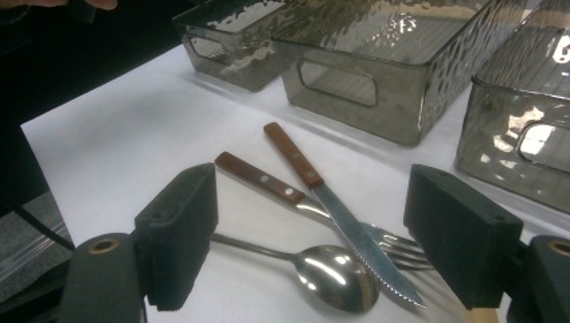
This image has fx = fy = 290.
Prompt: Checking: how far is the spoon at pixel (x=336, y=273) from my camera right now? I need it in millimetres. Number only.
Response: 177

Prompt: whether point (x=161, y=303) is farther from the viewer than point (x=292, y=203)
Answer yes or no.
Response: no

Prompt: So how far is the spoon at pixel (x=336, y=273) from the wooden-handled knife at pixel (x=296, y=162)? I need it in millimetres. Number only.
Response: 100

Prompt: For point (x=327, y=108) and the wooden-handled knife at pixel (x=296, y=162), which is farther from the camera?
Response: point (x=327, y=108)

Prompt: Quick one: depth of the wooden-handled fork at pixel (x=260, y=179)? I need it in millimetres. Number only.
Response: 243

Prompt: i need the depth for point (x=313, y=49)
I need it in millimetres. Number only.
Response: 246

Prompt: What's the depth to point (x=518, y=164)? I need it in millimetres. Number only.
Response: 181

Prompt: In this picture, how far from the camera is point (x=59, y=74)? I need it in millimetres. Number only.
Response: 935

